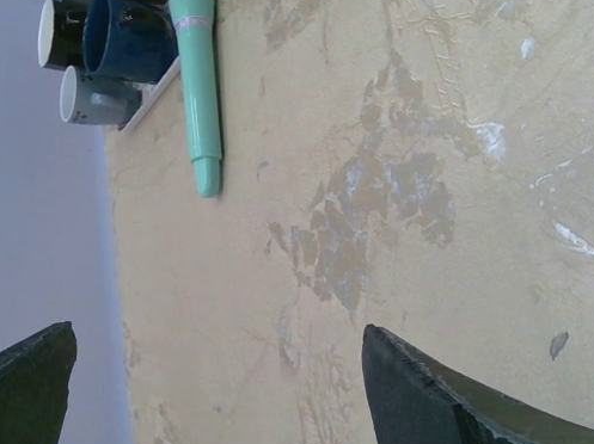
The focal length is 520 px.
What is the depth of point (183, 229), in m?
0.56
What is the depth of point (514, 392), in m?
0.26
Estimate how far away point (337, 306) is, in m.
0.37
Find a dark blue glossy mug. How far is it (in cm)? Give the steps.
Location: (130, 47)
Opposite edges: (124, 78), (137, 0)
Size in pixels = √((137 − 124)² + (78 − 0)²) = 79 px
Actual size ≈ 8.2 cm
Depth = focal length × actual size ÷ size in pixels = 520 × 8.2 ÷ 79 = 54.0 cm
